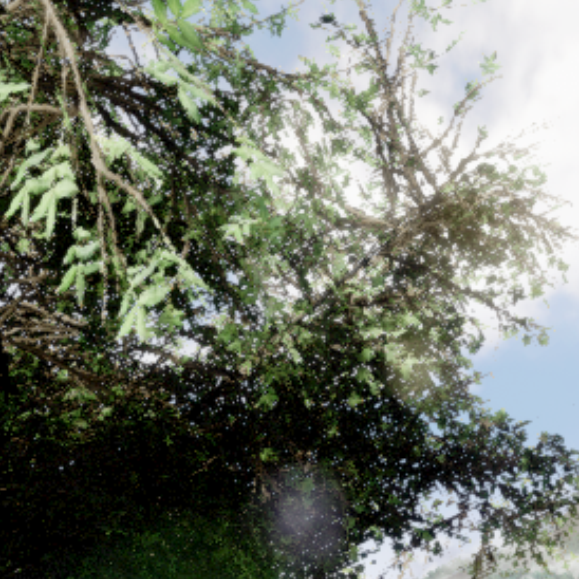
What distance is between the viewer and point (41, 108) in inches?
74.9

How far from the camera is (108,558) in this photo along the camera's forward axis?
376 centimetres

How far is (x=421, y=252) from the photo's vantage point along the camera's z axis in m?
4.91

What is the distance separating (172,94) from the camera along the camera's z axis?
7.69 feet

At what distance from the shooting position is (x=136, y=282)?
1071mm

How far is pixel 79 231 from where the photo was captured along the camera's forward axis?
115 centimetres

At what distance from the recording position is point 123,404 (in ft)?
13.1

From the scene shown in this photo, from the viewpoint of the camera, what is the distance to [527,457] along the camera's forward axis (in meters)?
4.86
